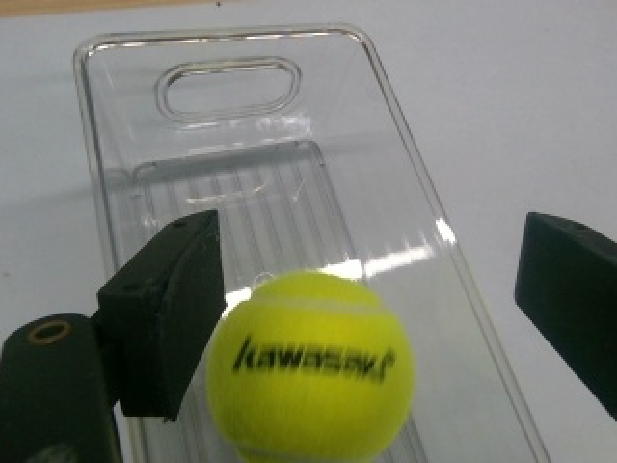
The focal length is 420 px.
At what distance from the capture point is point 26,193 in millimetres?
196

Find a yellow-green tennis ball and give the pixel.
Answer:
(309,369)

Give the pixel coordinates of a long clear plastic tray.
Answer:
(216,107)

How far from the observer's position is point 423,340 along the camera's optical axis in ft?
0.650

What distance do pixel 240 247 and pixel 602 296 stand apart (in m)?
0.154

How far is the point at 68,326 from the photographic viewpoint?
69 mm

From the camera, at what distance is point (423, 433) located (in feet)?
0.600

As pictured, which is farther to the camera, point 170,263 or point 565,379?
point 565,379

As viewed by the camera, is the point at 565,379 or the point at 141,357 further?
the point at 565,379

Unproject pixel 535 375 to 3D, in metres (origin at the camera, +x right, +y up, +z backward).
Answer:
(0.112, -0.071, -0.200)

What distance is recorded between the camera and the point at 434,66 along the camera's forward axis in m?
0.265

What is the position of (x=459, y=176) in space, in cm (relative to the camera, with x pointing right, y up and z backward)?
(8.7, 3.2, -23.7)

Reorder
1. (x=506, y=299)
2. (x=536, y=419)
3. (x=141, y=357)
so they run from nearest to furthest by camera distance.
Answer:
(x=141, y=357) → (x=536, y=419) → (x=506, y=299)

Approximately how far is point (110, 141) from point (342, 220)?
113 mm

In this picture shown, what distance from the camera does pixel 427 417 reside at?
0.608 ft

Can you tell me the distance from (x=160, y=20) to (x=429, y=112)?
16.6cm

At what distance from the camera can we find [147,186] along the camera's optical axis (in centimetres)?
20.4

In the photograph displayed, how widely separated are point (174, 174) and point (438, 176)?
14.2 centimetres

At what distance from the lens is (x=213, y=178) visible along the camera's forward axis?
0.697ft
